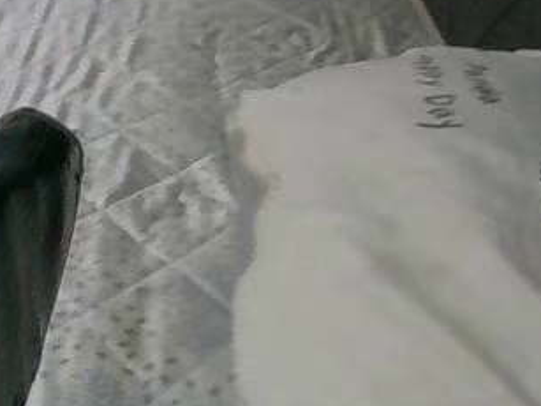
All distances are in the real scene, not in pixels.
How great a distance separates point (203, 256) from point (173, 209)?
0.229 ft

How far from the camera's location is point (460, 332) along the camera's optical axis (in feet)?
1.301

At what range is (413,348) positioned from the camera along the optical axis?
1.308 feet

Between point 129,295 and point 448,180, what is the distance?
29.0 centimetres

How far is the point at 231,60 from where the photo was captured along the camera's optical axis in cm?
93.8

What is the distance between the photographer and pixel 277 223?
1.716 ft

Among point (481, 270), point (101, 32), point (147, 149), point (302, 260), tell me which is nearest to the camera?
point (481, 270)

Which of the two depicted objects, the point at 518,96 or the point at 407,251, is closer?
the point at 407,251

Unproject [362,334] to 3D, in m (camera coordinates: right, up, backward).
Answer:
(0.051, -0.073, -0.418)

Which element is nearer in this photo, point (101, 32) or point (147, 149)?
point (147, 149)

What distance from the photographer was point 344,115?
586 mm

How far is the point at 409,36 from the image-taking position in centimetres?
101.7

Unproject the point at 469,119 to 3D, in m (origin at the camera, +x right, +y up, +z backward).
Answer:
(0.149, 0.063, -0.540)

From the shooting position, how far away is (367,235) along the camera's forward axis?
46.4 cm

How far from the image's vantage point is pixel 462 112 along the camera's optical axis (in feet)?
1.806

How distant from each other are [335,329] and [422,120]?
19.3 centimetres

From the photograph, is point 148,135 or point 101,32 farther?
point 101,32

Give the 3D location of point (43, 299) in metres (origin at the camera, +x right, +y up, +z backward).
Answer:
(-0.028, -0.012, -0.091)

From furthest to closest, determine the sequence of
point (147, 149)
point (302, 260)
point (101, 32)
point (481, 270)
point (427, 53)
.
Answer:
point (101, 32)
point (147, 149)
point (427, 53)
point (302, 260)
point (481, 270)

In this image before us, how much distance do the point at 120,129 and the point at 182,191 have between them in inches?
4.98

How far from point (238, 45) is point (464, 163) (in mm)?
539

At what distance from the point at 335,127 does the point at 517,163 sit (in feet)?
0.477

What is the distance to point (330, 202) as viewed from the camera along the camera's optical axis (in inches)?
19.81
